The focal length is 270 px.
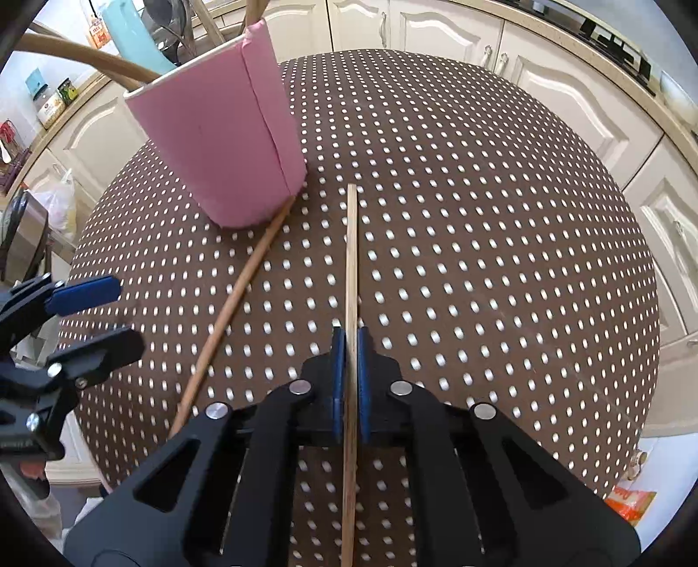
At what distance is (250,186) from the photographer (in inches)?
5.00

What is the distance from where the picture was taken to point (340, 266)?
0.134 metres

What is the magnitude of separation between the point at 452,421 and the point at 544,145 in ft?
0.747

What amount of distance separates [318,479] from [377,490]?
26mm

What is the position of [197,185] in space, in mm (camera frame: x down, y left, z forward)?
(-43, 78, 117)

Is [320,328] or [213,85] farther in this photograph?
[320,328]

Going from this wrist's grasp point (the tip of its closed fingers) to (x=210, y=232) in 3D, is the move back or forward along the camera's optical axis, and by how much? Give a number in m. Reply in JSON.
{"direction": "forward", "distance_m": 0.022}

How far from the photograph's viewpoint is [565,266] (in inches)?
4.83

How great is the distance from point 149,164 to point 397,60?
294mm

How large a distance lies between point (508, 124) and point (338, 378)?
0.770 feet

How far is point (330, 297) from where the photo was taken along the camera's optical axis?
0.417ft

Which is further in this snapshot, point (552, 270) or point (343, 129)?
point (343, 129)

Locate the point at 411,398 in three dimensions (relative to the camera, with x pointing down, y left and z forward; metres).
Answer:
(0.038, -0.018, 0.071)

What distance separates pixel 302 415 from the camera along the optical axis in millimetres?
68

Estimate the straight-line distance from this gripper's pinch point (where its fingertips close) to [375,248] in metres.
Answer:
0.049

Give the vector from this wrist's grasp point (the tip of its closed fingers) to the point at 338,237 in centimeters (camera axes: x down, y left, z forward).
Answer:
(-5.4, 0.8, 1.2)

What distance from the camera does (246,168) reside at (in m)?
0.117

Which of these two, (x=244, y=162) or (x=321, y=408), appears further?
(x=244, y=162)

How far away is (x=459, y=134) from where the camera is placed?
17.2cm

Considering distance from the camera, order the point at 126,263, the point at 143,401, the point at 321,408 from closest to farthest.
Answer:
the point at 321,408, the point at 143,401, the point at 126,263

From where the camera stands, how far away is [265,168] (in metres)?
0.125

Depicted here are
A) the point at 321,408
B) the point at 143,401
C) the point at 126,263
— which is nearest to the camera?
the point at 321,408

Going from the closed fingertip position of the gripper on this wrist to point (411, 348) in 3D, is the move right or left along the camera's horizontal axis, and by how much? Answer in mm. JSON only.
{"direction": "right", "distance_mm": 26}

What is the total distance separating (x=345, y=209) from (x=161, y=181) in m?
0.172

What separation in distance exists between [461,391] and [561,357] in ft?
0.200

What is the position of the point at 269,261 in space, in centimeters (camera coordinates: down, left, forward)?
(-0.5, 4.4, 13.9)

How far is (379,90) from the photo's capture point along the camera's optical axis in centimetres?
20.6
